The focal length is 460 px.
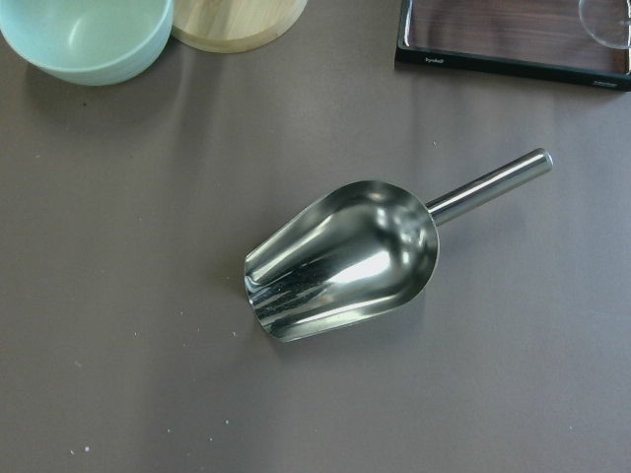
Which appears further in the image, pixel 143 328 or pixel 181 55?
pixel 181 55

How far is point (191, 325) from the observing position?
1.150 ft

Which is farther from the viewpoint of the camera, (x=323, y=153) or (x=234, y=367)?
(x=323, y=153)

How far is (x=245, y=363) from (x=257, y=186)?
14.1 cm

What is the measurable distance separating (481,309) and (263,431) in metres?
0.189

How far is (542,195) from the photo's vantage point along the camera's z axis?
0.375 m

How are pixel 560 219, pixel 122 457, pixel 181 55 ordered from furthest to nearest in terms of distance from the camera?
1. pixel 181 55
2. pixel 560 219
3. pixel 122 457

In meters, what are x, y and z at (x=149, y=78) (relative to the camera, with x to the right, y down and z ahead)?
(-0.146, -0.137, 0.398)

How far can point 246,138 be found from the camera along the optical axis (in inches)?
15.18

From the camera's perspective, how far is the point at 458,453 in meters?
0.332

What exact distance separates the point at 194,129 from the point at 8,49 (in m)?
0.188

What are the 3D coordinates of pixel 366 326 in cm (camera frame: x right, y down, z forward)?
(3.8, 7.1, 35.2)

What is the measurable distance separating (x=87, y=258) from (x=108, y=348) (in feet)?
0.240

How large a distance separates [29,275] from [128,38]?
21.6 cm

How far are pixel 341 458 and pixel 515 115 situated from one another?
31.2cm

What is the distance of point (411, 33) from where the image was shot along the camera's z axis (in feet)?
1.326

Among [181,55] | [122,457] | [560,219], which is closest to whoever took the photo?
[122,457]

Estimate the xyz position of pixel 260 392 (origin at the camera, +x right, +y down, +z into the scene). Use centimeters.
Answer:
(-4.2, 11.8, 34.0)

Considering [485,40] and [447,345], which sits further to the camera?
[485,40]

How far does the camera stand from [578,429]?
33.5 cm

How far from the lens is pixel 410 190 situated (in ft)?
1.239

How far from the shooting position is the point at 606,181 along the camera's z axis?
0.379 metres

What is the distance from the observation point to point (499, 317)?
0.353 meters
